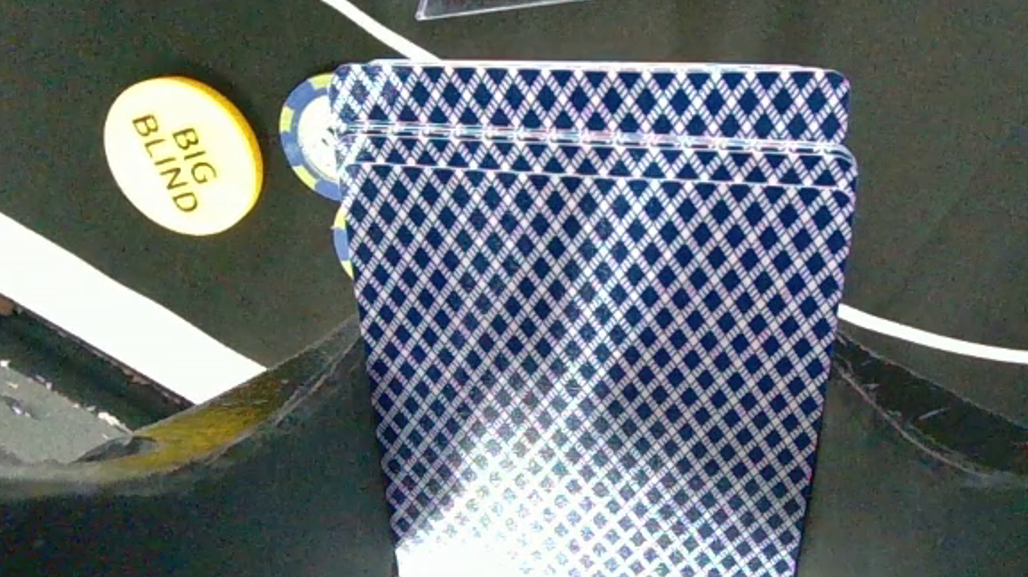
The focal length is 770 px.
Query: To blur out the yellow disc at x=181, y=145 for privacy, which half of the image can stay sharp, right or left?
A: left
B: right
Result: B
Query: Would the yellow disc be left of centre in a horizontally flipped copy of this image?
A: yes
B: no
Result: B
